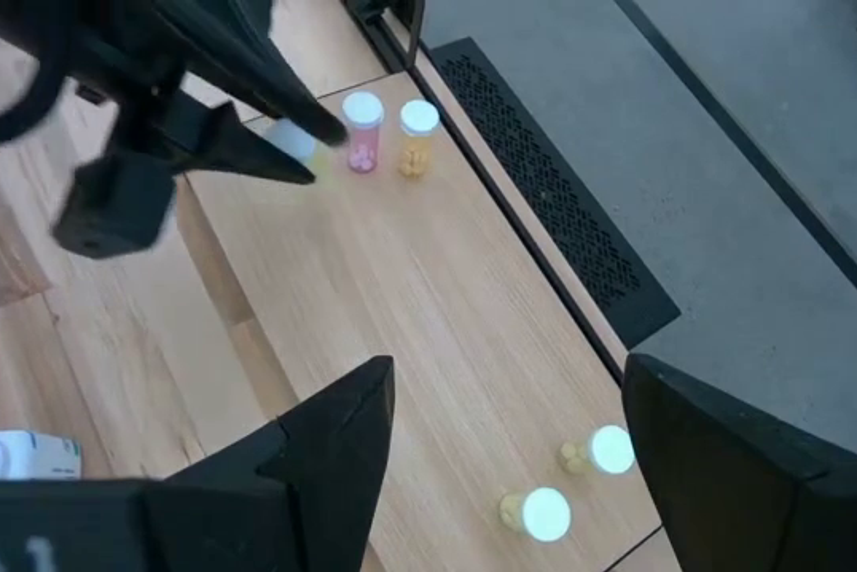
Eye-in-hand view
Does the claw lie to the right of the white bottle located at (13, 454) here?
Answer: Yes.
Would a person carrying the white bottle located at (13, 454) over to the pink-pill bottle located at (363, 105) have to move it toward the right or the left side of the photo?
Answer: Right.
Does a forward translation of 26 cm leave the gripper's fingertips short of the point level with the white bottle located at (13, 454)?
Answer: No.
